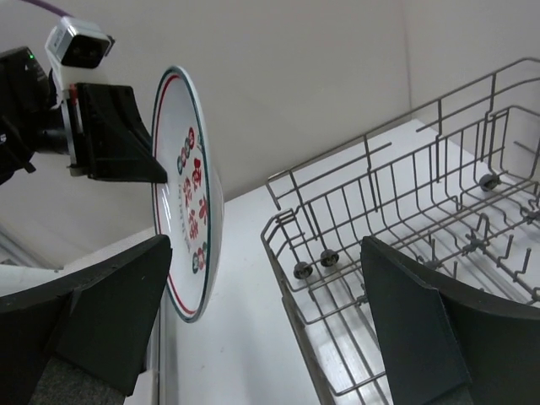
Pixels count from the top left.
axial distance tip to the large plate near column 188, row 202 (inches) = 4
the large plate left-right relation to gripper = left
